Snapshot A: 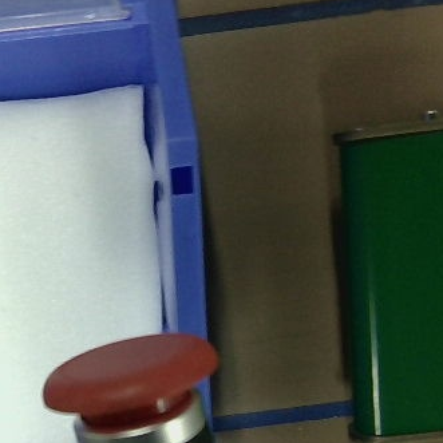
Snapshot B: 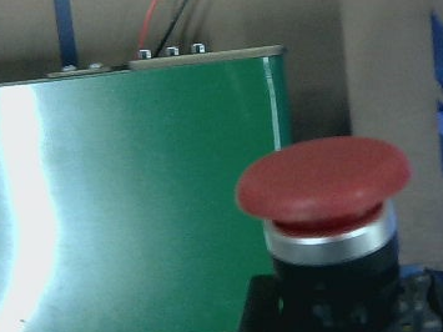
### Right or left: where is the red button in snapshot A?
left

